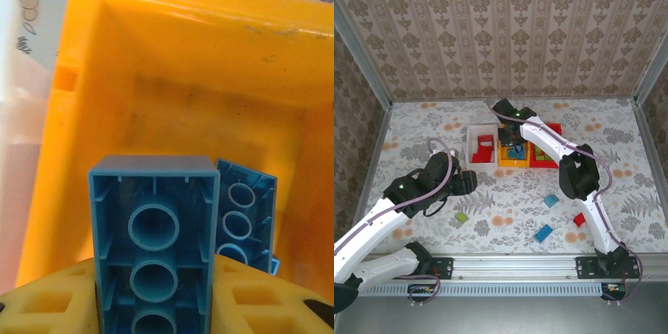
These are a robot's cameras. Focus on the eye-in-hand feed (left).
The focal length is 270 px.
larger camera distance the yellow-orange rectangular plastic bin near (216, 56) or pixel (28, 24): pixel (28, 24)
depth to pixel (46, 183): 7.8 centimetres
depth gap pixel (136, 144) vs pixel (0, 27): 7.6 centimetres
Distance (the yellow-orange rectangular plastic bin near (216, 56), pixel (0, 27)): 7.2 centimetres
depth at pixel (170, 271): 7.0 centimetres
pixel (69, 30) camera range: 7.5 centimetres
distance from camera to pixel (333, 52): 8.5 centimetres
